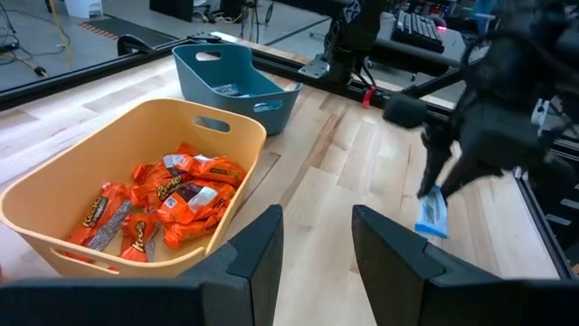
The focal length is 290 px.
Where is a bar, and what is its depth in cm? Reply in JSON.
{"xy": [431, 215], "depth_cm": 31.5}
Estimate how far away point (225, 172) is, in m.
0.315
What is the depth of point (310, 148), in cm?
45.4
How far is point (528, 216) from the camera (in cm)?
41.4
